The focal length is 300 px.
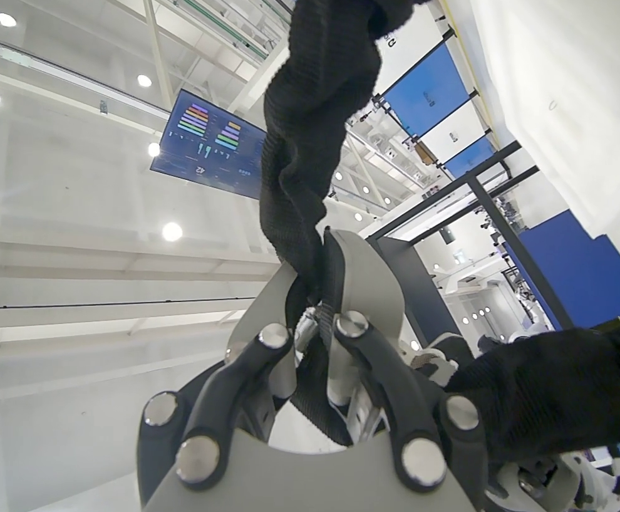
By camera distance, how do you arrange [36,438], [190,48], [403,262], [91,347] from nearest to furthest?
[403,262], [36,438], [91,347], [190,48]

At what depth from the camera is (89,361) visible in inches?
128.24

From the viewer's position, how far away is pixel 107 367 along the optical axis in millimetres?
3338

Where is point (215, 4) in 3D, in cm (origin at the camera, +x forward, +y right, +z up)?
(421.2, -139.5, 362.7)

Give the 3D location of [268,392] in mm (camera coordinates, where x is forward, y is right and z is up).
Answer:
(85, -13, -39)

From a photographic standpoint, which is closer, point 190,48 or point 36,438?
point 36,438

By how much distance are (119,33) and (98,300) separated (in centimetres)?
385.8

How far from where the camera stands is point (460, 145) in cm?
463.4

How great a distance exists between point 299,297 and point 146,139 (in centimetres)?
473.9

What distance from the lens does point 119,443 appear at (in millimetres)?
3108

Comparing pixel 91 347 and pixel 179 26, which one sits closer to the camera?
pixel 91 347

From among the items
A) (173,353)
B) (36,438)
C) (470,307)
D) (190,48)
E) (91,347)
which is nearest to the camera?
(36,438)

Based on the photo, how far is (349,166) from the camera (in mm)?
6189

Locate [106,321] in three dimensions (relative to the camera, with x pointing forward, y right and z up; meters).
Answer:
(3.014, -2.064, -0.663)

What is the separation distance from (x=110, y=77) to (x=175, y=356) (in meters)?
3.726

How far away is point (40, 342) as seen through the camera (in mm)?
3075

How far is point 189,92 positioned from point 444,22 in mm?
2989

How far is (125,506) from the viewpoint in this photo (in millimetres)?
2755

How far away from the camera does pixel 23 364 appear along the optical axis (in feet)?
9.620

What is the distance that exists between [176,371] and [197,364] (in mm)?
277

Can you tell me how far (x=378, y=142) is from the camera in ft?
18.544

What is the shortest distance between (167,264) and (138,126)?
1677 millimetres

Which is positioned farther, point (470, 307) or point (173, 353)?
point (470, 307)
